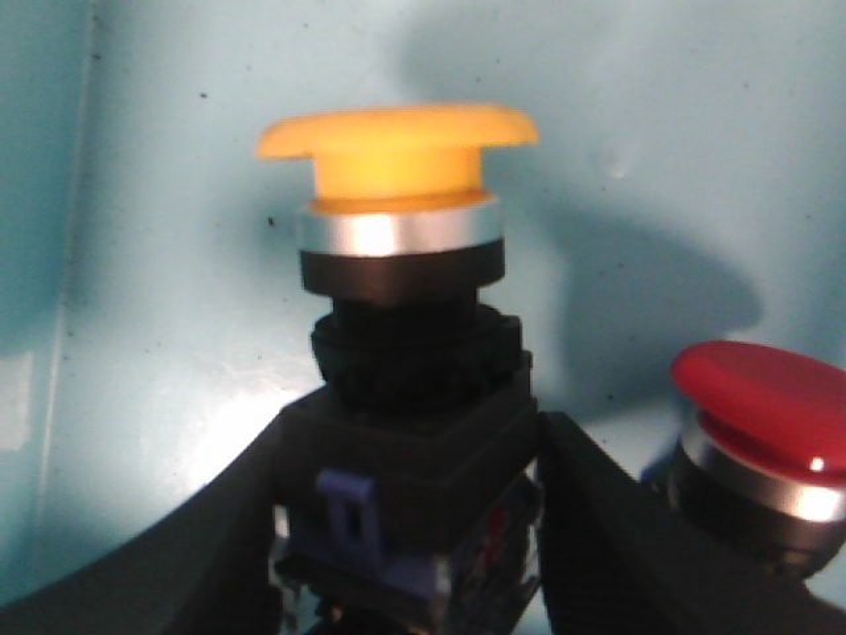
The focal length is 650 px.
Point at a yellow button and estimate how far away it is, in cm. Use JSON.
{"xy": [406, 158], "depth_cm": 9.3}
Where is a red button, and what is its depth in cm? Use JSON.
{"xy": [773, 402], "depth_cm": 10.2}
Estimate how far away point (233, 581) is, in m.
0.065
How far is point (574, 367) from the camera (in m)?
0.145
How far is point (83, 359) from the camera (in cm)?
15.2
